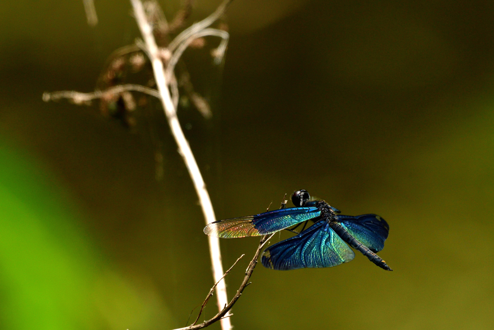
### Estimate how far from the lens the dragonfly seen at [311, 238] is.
4.7 in

